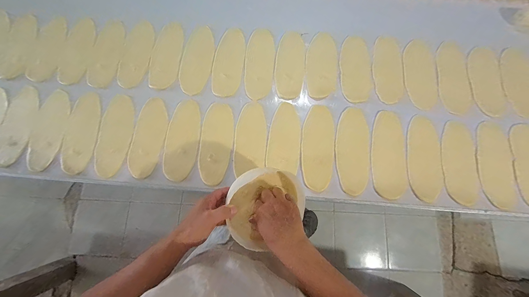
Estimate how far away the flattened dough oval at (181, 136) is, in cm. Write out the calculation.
Endpoints: (189, 100), (176, 182)
Actual size ≈ 22.8 cm
Apparent size = √((189 − 176)² + (182 − 100)²) = 83 px
Focal length ≈ 230 px
Depth = focal length × actual size / apparent size = 230 × 22.8 / 83 = 63.2 cm
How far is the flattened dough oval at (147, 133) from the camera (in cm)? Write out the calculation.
Endpoints: (159, 98), (138, 178)
Actual size ≈ 22.8 cm
Apparent size = √((159 − 138)² + (178 − 98)²) = 83 px
Depth = focal length × actual size / apparent size = 230 × 22.8 / 83 = 63.2 cm
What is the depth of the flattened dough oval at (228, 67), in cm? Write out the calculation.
Endpoints: (234, 28), (222, 97)
Actual size ≈ 20.6 cm
Apparent size = √((234 − 222)² + (97 − 28)²) = 70 px
Depth = focal length × actual size / apparent size = 230 × 20.6 / 70 = 67.7 cm
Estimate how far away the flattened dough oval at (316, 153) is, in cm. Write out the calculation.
Endpoints: (319, 105), (316, 192)
Actual size ≈ 23.1 cm
Apparent size = √((319 − 316)² + (192 − 105)²) = 87 px
Depth = focal length × actual size / apparent size = 230 × 23.1 / 87 = 61.1 cm
